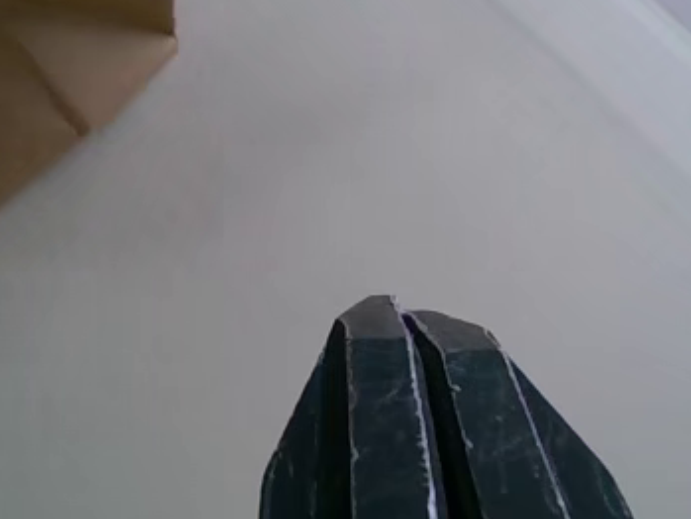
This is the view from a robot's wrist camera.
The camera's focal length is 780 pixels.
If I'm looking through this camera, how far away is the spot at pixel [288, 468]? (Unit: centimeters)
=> I'd estimate 6.6 centimeters.
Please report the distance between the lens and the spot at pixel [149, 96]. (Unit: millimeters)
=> Depth: 218 millimeters.
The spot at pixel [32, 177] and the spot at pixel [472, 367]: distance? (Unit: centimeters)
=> Somewhere around 16.2 centimeters.
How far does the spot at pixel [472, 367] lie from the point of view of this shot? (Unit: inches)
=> 2.9 inches or so.
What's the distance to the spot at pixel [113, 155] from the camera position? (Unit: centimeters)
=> About 21.0 centimeters.
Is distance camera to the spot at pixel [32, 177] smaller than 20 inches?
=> Yes
